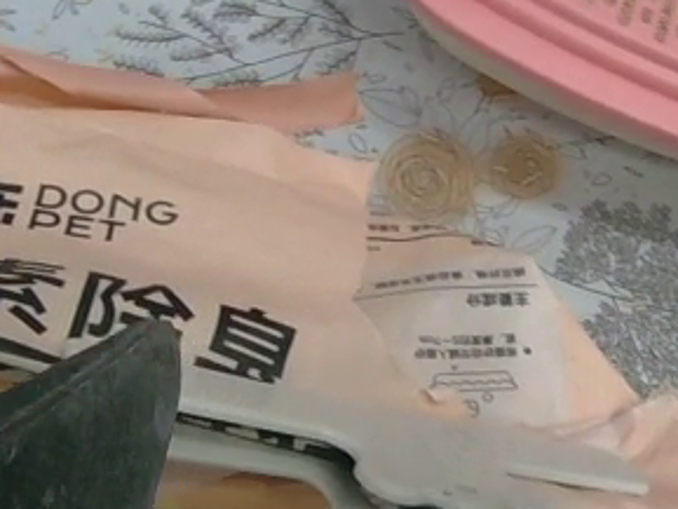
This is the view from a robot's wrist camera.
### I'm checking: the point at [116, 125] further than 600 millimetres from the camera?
no

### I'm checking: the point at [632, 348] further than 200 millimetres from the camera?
yes

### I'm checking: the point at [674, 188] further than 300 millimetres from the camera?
yes

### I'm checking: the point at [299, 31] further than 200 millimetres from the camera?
yes

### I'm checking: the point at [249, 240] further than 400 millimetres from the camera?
no

